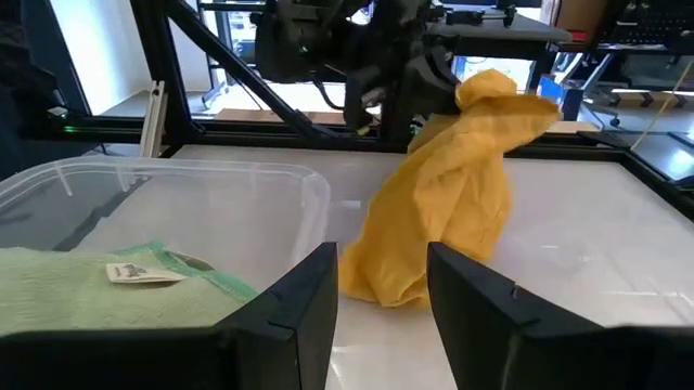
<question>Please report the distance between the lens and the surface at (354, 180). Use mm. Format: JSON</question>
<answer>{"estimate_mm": 499}</answer>
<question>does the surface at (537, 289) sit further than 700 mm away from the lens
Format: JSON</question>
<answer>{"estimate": false}</answer>
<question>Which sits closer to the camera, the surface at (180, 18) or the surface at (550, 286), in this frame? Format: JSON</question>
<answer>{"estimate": "surface at (550, 286)"}</answer>
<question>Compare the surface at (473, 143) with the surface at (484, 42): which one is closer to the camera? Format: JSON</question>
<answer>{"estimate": "surface at (473, 143)"}</answer>
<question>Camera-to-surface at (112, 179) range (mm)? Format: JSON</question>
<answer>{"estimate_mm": 227}</answer>
